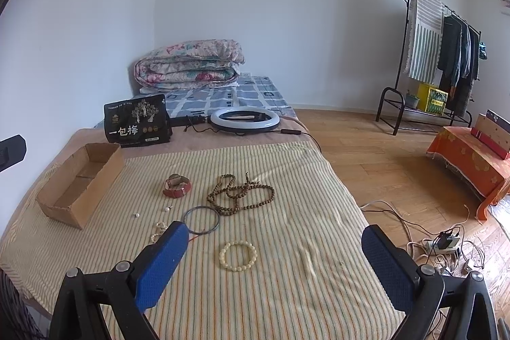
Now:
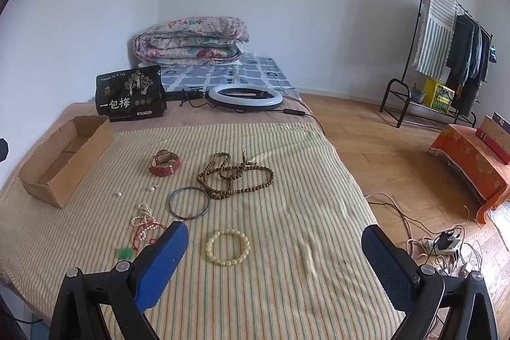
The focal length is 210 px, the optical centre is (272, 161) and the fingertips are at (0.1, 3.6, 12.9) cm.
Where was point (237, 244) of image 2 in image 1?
[246, 252]
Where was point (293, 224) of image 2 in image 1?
[293, 233]
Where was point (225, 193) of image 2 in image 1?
[233, 210]
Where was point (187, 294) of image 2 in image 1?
[205, 297]
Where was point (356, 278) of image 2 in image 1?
[351, 277]
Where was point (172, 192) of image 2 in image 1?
[185, 212]
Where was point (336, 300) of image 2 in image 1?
[333, 296]
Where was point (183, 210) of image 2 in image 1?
[196, 226]
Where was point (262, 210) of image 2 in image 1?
[266, 223]
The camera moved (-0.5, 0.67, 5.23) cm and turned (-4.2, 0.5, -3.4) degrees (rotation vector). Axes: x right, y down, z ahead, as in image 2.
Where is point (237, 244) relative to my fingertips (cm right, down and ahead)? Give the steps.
In image 1: (246, 252)
Lens distortion: too large to triangulate
Depth: about 27.6 cm
Right of the camera: about -5.0 cm
Down from the camera: about 11.6 cm
From the fingertips = (right, down, depth) - fingertips = (-5.0, 11.6, 27.6) - (0.1, 3.6, 12.9) = (-5.1, 8.0, 14.7) cm
Between the fingers? no
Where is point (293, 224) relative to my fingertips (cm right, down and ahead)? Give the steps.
In image 1: (293, 233)
Lens distortion: small
Without the rotation = (293, 233) rotated by (4.2, -0.5, 3.4) degrees = (287, 217)
Shift in y = 217 - 224 = -7 px, too small to triangulate
Depth: about 31.2 cm
Right of the camera: about 3.1 cm
Down from the camera: about 9.6 cm
From the fingertips = (right, down, depth) - fingertips = (3.1, 9.6, 31.2) - (0.1, 3.6, 12.9) = (3.0, 6.0, 18.3) cm
Between the fingers? no
